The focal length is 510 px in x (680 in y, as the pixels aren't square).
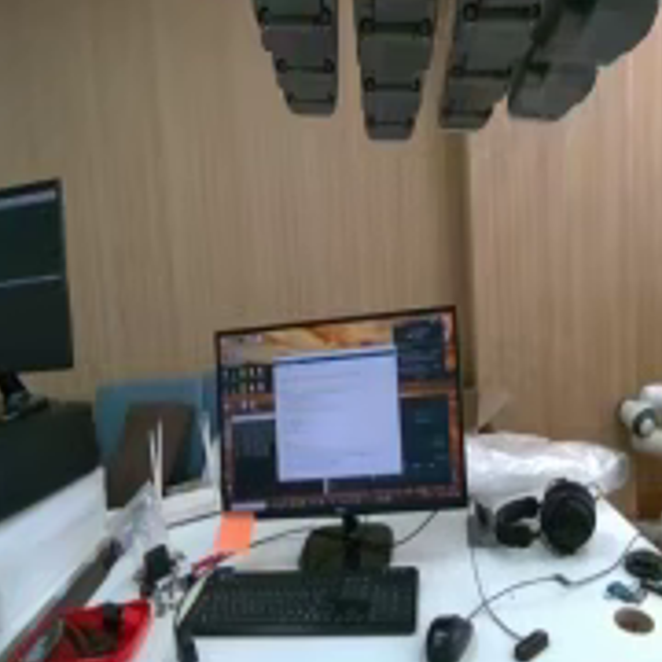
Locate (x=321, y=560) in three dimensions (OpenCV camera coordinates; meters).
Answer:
(-0.018, 0.370, 1.078)

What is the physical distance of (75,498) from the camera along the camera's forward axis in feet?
4.177

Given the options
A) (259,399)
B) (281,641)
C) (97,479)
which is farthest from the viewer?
(97,479)

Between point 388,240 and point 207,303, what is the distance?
0.977m

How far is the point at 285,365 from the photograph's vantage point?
112.2cm

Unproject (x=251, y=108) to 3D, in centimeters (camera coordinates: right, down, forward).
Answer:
(-40.4, -86.4, 262.9)

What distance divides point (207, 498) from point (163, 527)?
279mm

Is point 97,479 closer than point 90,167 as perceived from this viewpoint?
Yes

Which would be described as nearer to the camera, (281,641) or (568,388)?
(281,641)

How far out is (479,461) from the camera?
111.0 centimetres

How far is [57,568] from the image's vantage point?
46.17 inches

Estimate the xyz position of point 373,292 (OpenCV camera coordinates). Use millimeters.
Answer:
(226, -153, 2659)

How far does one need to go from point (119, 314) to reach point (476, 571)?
89.10 inches

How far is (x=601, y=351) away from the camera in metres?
2.470

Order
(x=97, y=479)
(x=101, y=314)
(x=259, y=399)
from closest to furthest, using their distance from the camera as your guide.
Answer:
(x=259, y=399) < (x=97, y=479) < (x=101, y=314)

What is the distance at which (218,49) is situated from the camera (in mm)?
2619

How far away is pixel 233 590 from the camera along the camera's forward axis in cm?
102.0

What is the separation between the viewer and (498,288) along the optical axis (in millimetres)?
2451

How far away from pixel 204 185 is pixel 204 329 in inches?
22.14

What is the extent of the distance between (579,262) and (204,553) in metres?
2.085

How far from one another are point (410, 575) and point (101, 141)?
241.9 centimetres

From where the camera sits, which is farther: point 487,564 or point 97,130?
point 97,130

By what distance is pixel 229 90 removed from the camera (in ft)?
8.624
